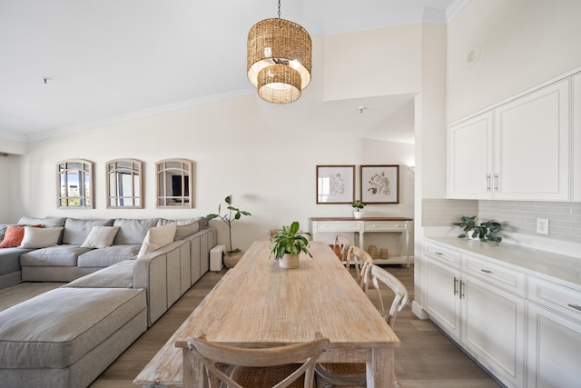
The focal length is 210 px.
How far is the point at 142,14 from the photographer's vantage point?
6.86 ft

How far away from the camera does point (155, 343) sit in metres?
1.90

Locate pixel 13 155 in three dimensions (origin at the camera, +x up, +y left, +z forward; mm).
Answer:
(763, 5552, 4266)

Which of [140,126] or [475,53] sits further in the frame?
[140,126]

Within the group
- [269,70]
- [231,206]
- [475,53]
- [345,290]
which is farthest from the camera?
[231,206]

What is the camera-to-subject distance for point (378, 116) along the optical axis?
9.73ft

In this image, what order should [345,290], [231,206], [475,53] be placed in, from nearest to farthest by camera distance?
[345,290], [475,53], [231,206]

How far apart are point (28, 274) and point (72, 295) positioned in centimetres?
231

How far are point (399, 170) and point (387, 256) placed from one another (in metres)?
1.62

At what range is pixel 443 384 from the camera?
4.92 ft

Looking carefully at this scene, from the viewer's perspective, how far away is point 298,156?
405cm

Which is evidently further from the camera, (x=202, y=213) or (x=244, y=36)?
(x=202, y=213)

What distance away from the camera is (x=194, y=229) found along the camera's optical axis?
11.1ft

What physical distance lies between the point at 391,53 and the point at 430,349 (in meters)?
2.91

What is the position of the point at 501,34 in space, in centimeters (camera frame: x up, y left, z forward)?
(132, -175, 177)

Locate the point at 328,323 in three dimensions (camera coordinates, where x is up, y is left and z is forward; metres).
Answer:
(-0.55, -0.16, 0.89)

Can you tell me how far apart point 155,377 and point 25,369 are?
108 cm

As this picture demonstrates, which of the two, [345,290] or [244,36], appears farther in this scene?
[244,36]

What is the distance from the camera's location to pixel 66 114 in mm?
3746

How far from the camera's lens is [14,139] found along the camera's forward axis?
4133 mm

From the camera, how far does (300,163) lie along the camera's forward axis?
13.3ft

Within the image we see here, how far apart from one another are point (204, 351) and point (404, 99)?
2840 mm

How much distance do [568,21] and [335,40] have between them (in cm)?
181
